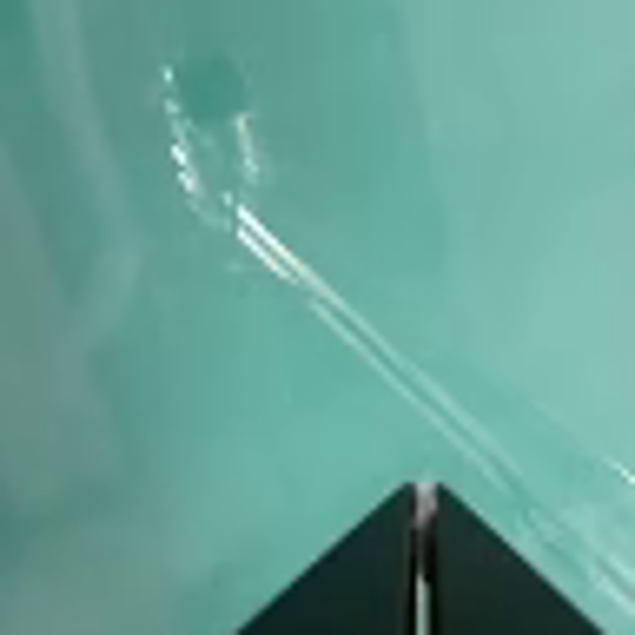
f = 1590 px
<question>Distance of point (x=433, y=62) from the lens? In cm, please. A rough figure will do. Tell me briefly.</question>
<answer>Point (x=433, y=62) has a depth from the camera of 30 cm.</answer>
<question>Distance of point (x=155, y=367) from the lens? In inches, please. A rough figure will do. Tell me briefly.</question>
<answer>The camera sees point (x=155, y=367) at a depth of 12 in.</answer>
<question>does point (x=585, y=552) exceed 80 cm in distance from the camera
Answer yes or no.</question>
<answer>no</answer>
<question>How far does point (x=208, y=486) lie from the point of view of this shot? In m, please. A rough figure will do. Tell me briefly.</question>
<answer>In this image, the depth of point (x=208, y=486) is roughly 0.31 m.</answer>
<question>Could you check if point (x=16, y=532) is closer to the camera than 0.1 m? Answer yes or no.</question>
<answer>no</answer>
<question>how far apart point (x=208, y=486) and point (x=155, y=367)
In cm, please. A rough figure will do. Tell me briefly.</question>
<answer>The direct distance between point (x=208, y=486) and point (x=155, y=367) works out to 3 cm.</answer>
